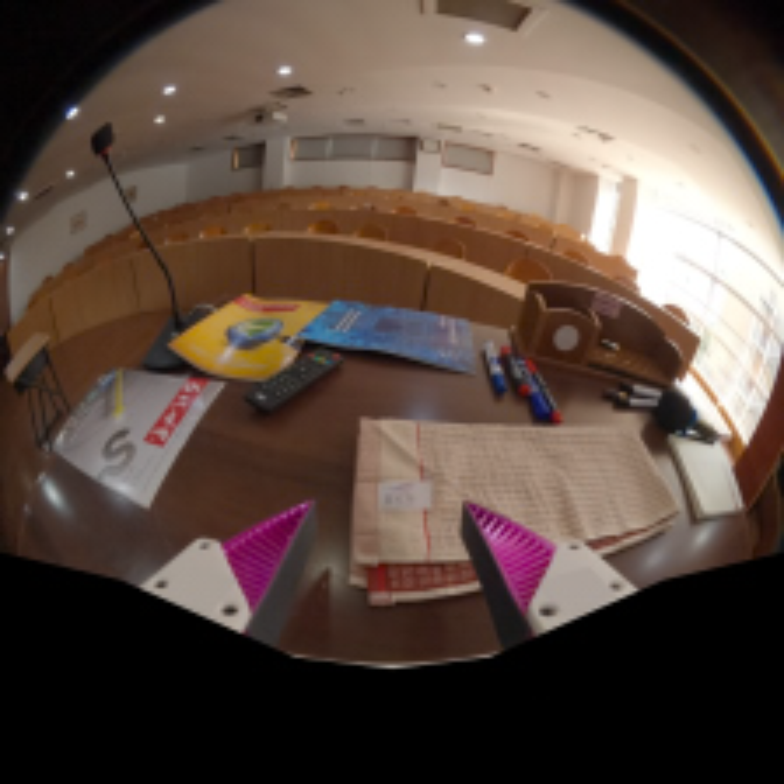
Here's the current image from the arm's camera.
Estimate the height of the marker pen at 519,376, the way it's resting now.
approximately 1.7 cm

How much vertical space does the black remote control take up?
approximately 2.1 cm

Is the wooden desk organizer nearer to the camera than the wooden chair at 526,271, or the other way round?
the wooden desk organizer

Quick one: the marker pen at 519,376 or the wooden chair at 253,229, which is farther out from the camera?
the wooden chair

